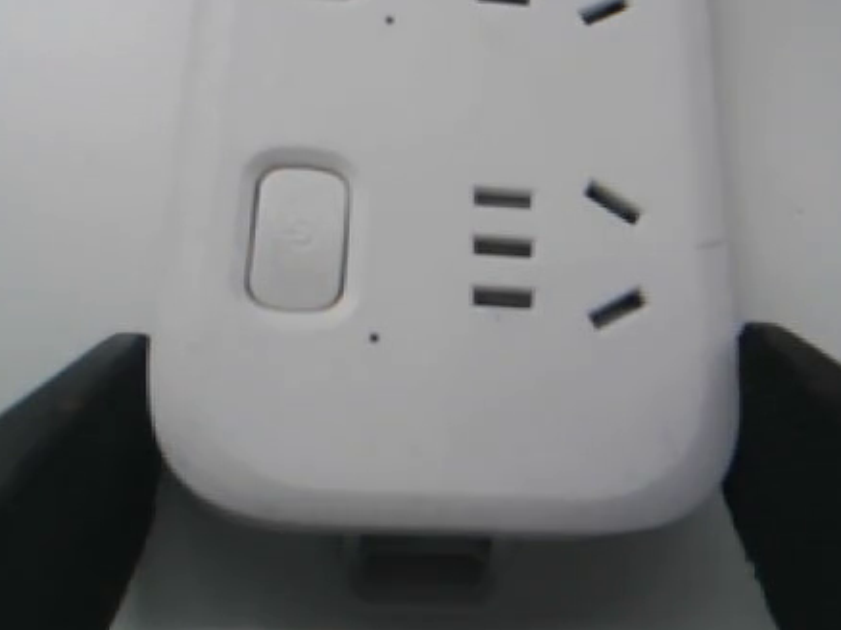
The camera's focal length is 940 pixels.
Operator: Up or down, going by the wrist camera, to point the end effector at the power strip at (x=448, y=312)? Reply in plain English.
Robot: Up, in the image.
